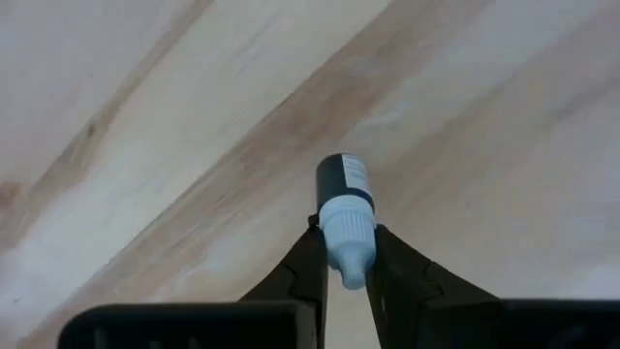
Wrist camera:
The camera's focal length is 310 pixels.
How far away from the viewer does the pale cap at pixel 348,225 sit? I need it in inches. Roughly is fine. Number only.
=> 3
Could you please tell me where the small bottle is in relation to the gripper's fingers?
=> The small bottle is between the tips of the gripper's two dark fingers.
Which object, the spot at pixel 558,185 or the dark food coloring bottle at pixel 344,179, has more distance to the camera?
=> spot at pixel 558,185
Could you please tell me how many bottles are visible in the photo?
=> One bottle
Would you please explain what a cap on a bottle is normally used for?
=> A cap is normally used to close a bottle and keep its contents from spilling.
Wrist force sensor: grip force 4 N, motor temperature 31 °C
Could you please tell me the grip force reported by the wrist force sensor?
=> The reported grip force is 4 N.
